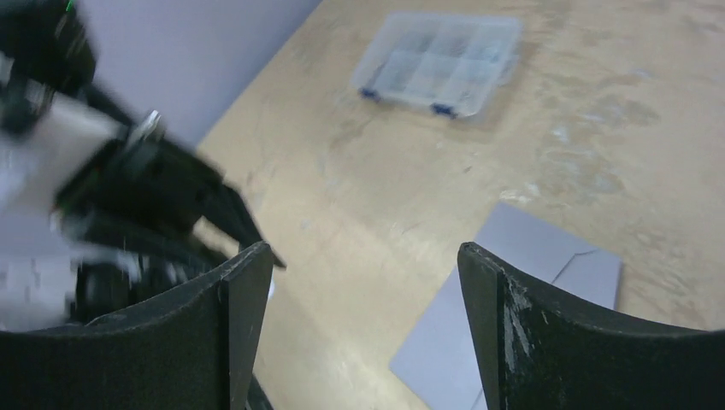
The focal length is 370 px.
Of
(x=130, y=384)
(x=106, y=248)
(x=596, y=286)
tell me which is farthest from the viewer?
(x=596, y=286)

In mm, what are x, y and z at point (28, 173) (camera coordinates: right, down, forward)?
(-160, -17, 172)

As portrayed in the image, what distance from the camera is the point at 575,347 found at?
0.066 m

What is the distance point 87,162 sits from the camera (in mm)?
195

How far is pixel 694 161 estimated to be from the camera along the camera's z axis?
345 mm

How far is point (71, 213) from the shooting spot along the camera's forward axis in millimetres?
194

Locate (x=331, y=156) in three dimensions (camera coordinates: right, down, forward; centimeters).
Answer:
(-5.7, -7.9, 55.0)

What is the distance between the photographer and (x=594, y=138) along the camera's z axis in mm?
392

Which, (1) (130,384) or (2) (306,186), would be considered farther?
(2) (306,186)

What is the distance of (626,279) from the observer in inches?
13.16

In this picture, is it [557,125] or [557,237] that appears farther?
[557,125]

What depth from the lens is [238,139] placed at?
66.8 centimetres

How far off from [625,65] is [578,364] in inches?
18.14

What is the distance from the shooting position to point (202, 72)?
69.0 cm

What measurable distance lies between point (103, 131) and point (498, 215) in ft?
1.168

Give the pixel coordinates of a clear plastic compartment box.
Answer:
(439, 62)

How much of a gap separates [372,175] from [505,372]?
0.416 metres

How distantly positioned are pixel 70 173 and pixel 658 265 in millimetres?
441
